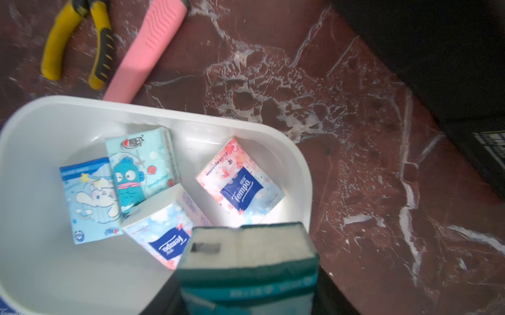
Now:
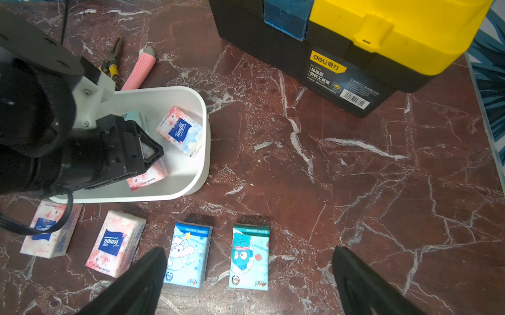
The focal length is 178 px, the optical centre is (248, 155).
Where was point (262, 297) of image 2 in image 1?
out of view
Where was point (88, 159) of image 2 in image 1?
moved
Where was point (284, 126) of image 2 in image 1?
[394, 194]
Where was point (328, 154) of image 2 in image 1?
[445, 250]
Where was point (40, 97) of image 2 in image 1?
moved
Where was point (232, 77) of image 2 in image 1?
[327, 84]
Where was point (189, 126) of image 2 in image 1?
[259, 187]
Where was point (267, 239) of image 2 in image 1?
out of view
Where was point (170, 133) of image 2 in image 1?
[223, 192]
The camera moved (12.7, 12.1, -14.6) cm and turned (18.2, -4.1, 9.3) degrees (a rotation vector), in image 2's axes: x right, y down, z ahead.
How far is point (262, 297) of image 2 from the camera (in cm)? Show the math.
Same point in image 1: out of view, so can't triangulate
Estimated depth ~ 25.2 cm
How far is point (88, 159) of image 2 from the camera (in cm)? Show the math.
Same point in image 1: it moved, so can't triangulate
Estimated depth ~ 18.1 cm
